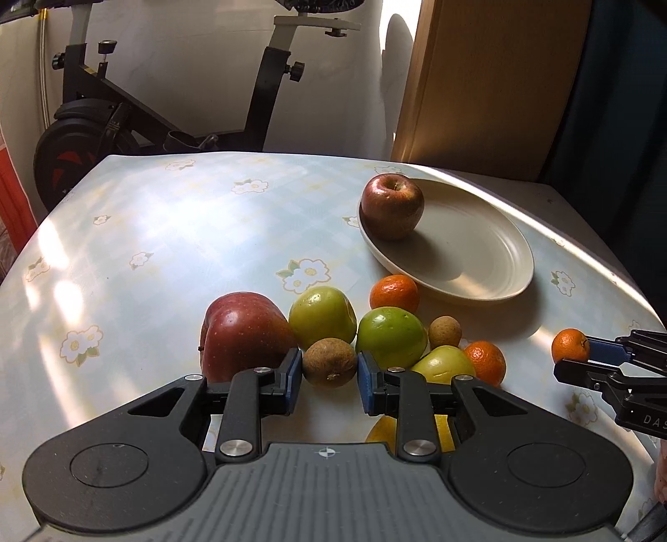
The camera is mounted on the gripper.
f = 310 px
Find the distance between the point at (82,327) and the point at (335,395). [centimeters] Just the number.
Answer:
21.8
Along the viewing direction, how far away is the point at (82,327) (centimeters)? Just the number.
Answer:
19.7
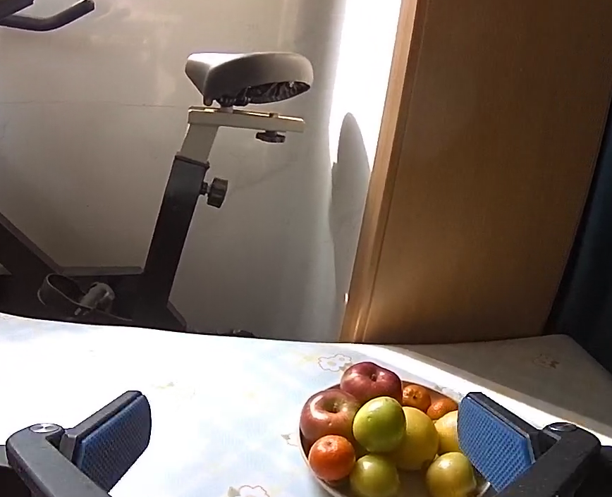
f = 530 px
Find the distance between the point at (584,316) and the point at (148,82). [centimeters] Just the number.
Answer:
97.8
Along the viewing direction, how far away is the point at (607,333) (centimeters)? Just the number.
Answer:
73.1
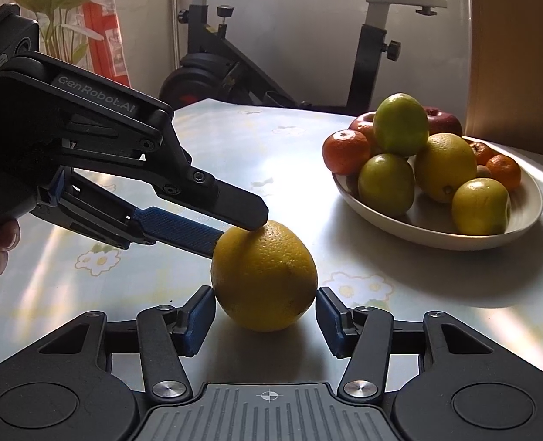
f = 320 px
Find the distance between the point at (39,149) and the point at (72,265). [centimeters] Just the number.
Answer:
15.2
Along the viewing direction, how far away is the point at (72,265) (centimeters)? Just the number.
Answer:
23.7
